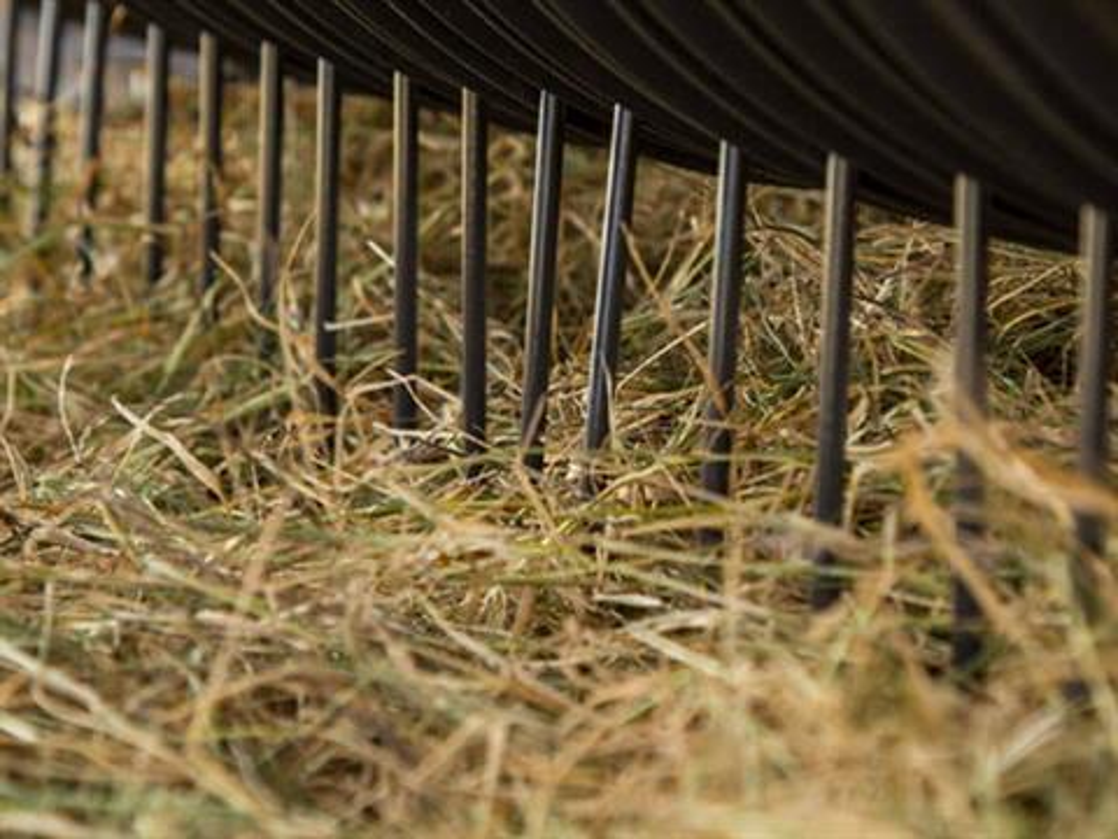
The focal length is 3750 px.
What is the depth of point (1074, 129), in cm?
79.8
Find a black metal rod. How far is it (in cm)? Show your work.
Pixel: (972, 404)
Endpoints: (967, 670), (972, 180)
Size in pixels = sqrt((972 - 967)^2 + (670 - 180)^2) = 490 px
Physical size ≈ 11.0 cm
Depth = focal length * physical size / size in pixels = 3750 * 11.0 / 490 = 84.2 cm
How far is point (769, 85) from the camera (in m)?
0.891
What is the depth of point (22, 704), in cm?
88.5
